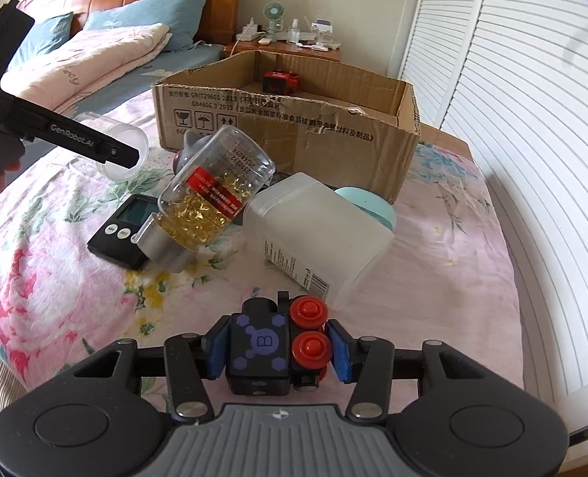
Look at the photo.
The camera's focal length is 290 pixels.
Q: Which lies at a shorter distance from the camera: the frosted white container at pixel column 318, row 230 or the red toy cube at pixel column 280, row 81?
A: the frosted white container
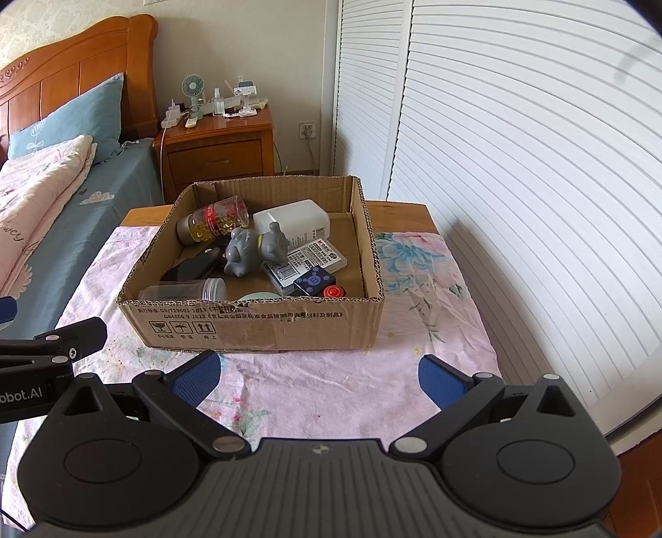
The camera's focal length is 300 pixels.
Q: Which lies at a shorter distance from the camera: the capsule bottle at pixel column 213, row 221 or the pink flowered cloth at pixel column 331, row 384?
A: the pink flowered cloth
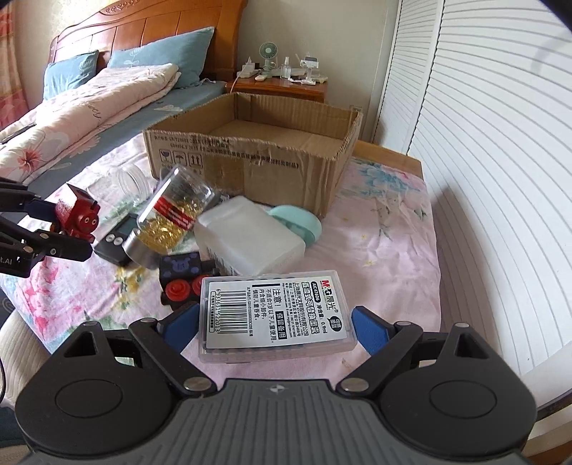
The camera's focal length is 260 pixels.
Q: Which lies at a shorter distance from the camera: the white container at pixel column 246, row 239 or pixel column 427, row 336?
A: pixel column 427, row 336
